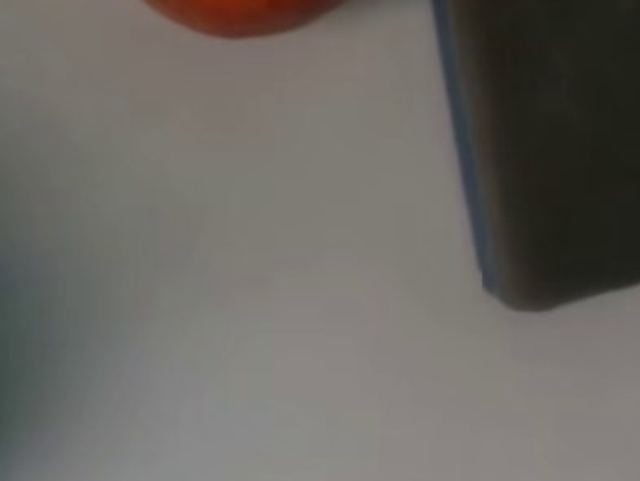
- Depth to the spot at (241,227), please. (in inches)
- Roughly 10.6 inches from the viewpoint.
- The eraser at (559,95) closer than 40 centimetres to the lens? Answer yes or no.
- Yes
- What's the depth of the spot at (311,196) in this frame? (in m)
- Its depth is about 0.273 metres.
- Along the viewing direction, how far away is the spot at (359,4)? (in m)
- 0.270 metres from the camera.
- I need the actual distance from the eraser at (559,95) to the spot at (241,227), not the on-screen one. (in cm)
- Roughly 9.0 centimetres in a straight line.
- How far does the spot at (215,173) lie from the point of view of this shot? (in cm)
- Roughly 26.7 centimetres.
